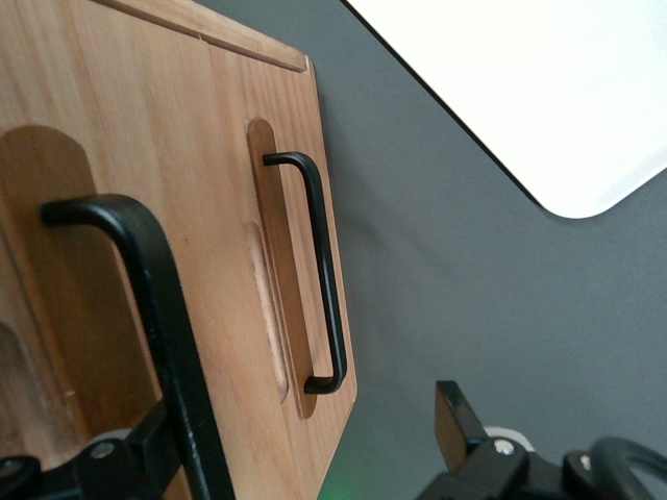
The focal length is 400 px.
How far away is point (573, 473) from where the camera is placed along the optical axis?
8.6 cm

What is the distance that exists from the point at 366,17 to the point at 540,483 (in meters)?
0.341

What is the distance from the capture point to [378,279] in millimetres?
394

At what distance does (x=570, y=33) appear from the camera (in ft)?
0.949

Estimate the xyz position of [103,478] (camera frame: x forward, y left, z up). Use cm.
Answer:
(8.5, 5.0, -4.9)

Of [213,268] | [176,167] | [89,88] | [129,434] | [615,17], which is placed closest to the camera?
[129,434]

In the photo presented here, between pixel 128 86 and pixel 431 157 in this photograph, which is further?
pixel 431 157

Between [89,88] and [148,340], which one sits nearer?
[148,340]

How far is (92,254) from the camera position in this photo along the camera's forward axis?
0.130 metres

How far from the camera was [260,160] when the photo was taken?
24.6 cm

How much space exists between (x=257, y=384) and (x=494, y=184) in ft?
0.807

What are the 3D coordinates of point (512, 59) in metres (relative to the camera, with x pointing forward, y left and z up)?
(0.305, -0.133, 0.146)

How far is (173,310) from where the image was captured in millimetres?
115

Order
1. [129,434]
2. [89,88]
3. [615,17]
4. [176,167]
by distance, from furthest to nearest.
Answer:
[615,17]
[176,167]
[89,88]
[129,434]

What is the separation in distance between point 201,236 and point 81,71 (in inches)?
3.16

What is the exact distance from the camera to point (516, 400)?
15.22 inches

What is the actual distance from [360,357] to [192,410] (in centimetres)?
32.2

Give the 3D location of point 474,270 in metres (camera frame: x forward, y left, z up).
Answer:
(0.363, -0.123, -0.018)

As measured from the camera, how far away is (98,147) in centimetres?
13.6

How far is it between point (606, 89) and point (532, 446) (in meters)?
0.331

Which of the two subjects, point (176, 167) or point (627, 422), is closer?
point (176, 167)

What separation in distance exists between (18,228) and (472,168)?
31.1cm

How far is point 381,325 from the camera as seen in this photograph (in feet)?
1.339
